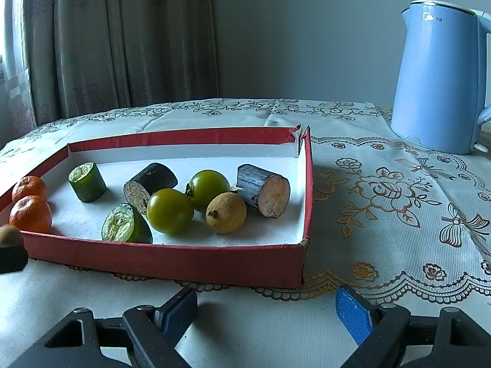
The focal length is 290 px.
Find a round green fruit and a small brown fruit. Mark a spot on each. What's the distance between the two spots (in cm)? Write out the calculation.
Round green fruit: pixel (169, 208), depth ~ 19.8 cm
Small brown fruit: pixel (225, 215), depth ~ 19.7 cm
Difference in the image plane ~ 4.1 cm
Depth difference = 19.8 - 19.7 = 0.1 cm
Total distance = sqrt(difference in the image plane**2 + depth difference**2) = sqrt(4.1**2 + 0.1**2) = 4.1 cm
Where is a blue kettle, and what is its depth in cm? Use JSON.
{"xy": [440, 110], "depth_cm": 33.6}
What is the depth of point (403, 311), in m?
0.088
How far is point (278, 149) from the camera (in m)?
0.304
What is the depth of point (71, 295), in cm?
16.0
